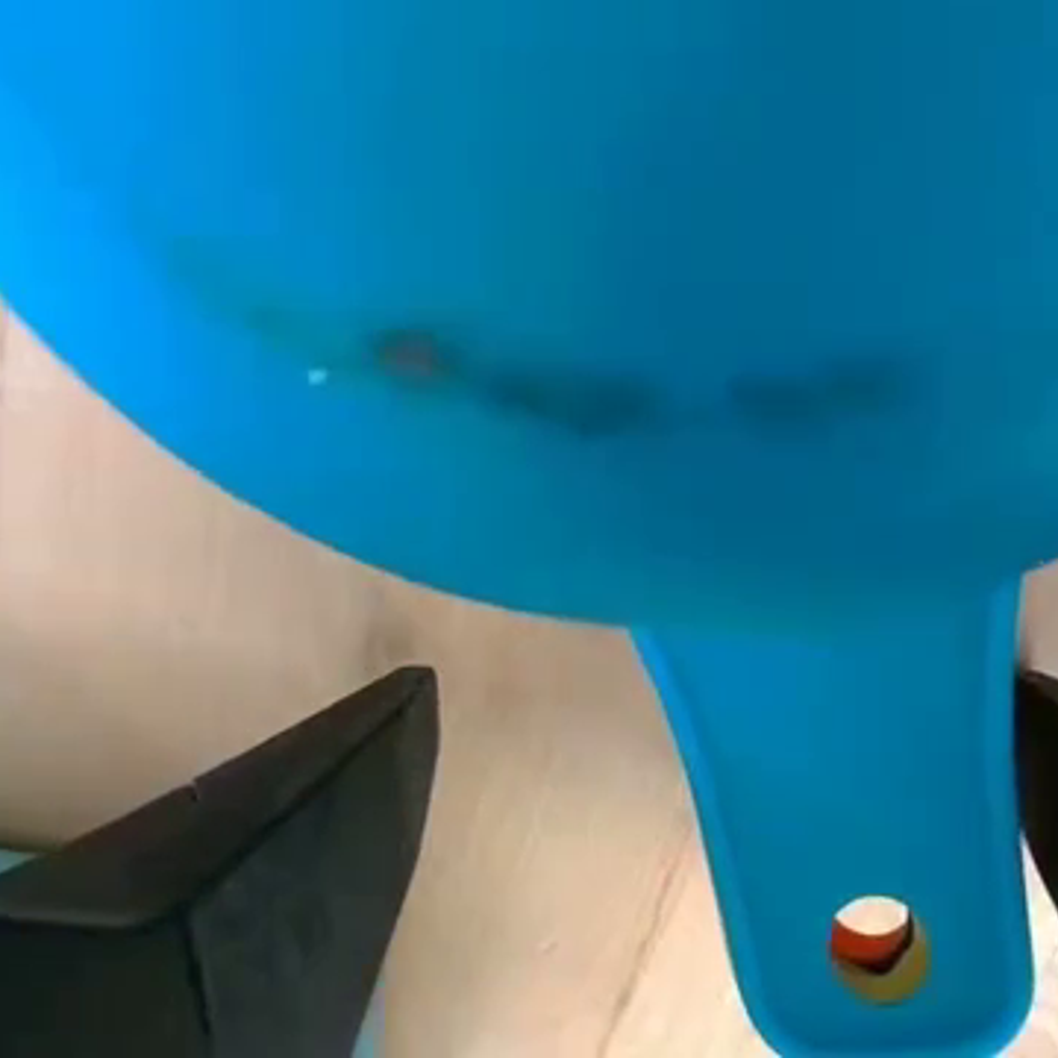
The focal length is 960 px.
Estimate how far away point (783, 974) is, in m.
0.104
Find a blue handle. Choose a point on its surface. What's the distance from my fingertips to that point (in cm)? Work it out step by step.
Where the fingertips would meet: pixel (716, 706), depth ≈ 11.0 cm
Blue handle: pixel (839, 724), depth ≈ 9.5 cm
Ahead = object depth − fingertip depth = 9.5 − 11.0 = -1.5 cm
Right of the fingertips ≈ 1.1 cm
Down from the fingertips ≈ -0.1 cm
Straight-line distance = √(ahead² + right² + down²) = √((-1.5)² + 1.1² + (-0.1)²) = 1.9 cm
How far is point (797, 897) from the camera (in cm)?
10.0
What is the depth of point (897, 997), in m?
0.104
